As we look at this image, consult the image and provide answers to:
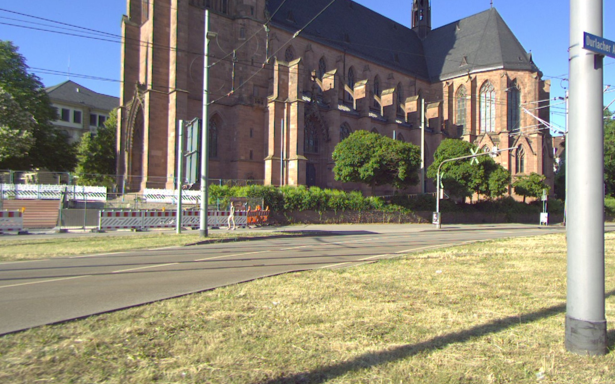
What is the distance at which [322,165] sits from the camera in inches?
1788

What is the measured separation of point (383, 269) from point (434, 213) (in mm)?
24510

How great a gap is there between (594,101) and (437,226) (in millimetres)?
30591

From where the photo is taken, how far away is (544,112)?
59.3 metres

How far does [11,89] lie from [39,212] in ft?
87.2

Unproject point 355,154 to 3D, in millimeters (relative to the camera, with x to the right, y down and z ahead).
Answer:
(3894, -2897, 33572)

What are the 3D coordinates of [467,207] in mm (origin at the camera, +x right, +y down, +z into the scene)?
(16447, 1544, 41864)

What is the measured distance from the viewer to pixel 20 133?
4025 cm

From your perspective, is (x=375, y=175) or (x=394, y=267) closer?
(x=394, y=267)

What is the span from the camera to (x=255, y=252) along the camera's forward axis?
1332 centimetres

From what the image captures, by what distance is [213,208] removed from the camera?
25.9m

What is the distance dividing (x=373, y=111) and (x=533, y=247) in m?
40.9

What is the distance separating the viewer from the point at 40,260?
10.8 meters

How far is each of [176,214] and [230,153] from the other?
2369 cm

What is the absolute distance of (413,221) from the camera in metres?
38.3

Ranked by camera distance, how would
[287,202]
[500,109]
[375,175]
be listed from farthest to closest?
[500,109], [375,175], [287,202]

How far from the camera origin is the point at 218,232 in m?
20.2

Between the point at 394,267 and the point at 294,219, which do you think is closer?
the point at 394,267

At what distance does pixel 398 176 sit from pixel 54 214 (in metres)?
24.8

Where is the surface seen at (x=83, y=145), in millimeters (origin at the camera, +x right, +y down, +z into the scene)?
(-37976, -7619, 72304)

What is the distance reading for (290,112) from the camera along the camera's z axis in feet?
139

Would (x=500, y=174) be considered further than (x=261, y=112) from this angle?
No

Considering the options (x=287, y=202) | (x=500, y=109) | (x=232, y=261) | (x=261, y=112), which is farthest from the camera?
(x=500, y=109)
